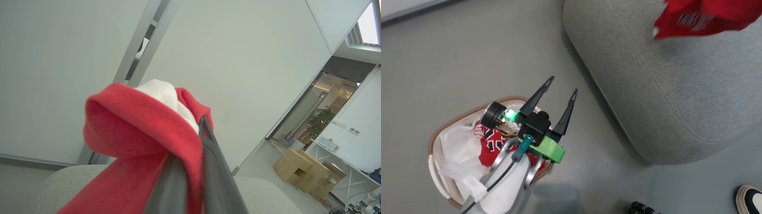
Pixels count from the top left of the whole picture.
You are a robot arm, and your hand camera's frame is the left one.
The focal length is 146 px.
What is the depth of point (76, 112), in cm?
54.1
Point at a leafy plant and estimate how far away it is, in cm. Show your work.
Position in the image: (323, 118)
Edges: (308, 133), (329, 107)
Size in the image = √((329 - 308)² + (133 - 107)²) = 33 px
True size ≈ 81.0 cm
Depth = focal length × true size / size in the image = 146 × 81.0 / 33 = 358.4 cm
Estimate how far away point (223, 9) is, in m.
0.566
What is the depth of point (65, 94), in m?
0.499
